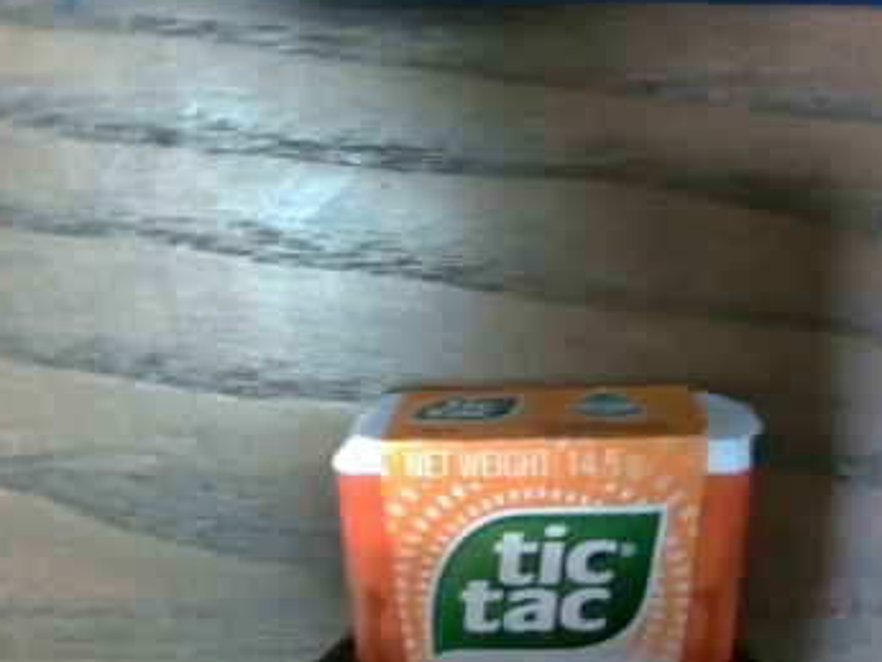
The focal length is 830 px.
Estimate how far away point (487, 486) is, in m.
0.07
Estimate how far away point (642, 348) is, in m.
0.09
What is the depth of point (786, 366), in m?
0.09
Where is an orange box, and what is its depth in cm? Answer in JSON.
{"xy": [548, 502], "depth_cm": 7.2}
